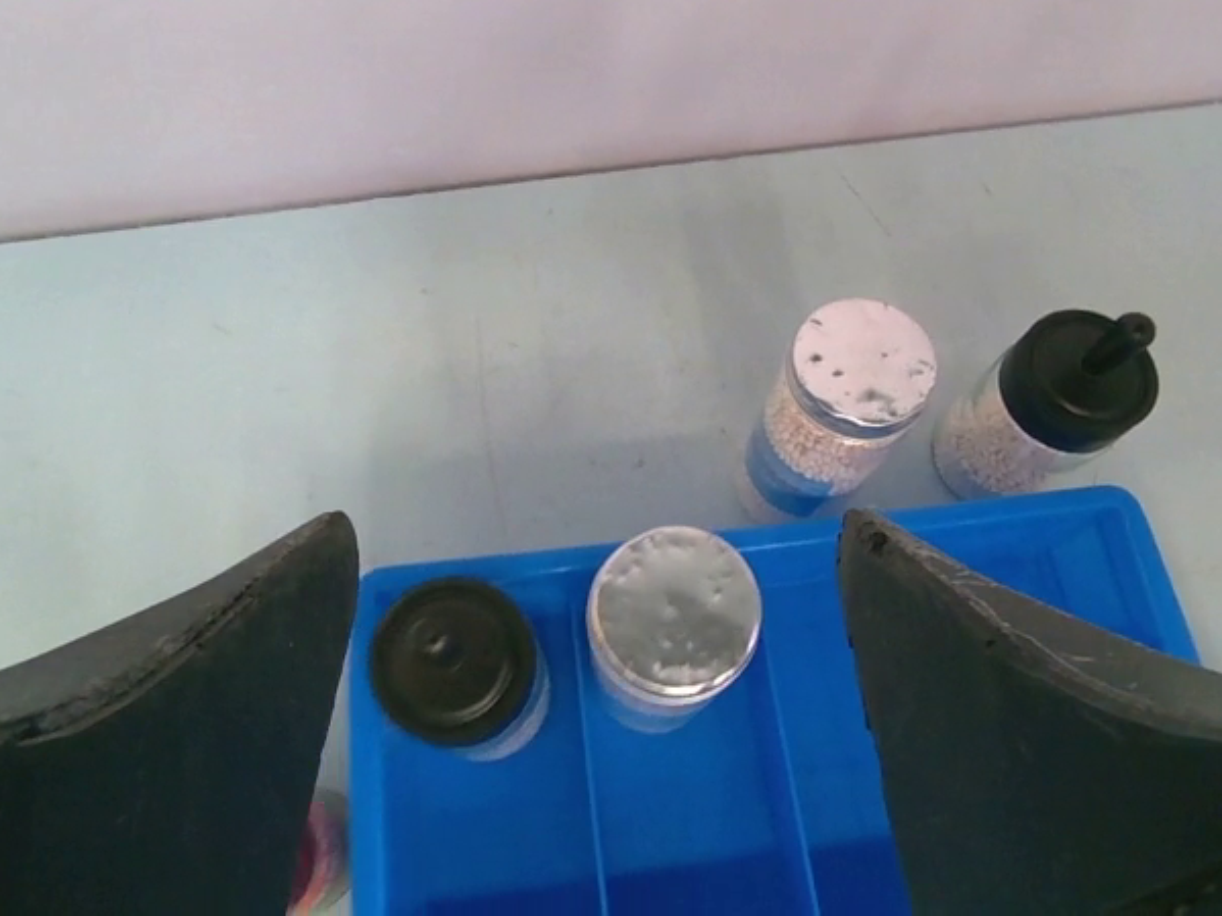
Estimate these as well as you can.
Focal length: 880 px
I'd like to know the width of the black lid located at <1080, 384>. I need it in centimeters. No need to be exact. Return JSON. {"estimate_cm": 7}
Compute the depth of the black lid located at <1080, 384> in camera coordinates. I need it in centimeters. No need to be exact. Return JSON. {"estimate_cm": 38}
